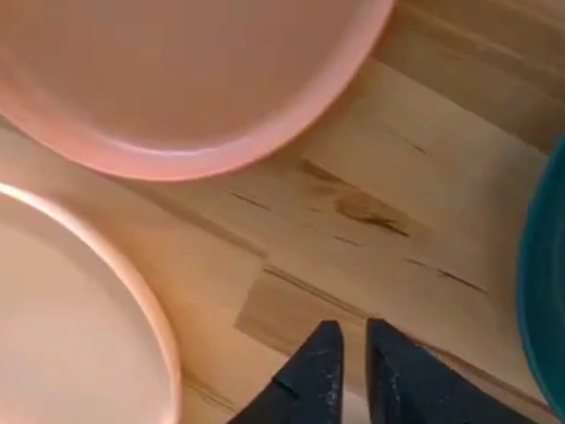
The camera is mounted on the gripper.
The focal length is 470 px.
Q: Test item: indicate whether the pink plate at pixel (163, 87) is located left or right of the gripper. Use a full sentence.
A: To bring the tool in line with the pink plate at pixel (163, 87), nudge it left.
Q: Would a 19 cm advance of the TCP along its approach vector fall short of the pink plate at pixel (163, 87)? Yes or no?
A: No.
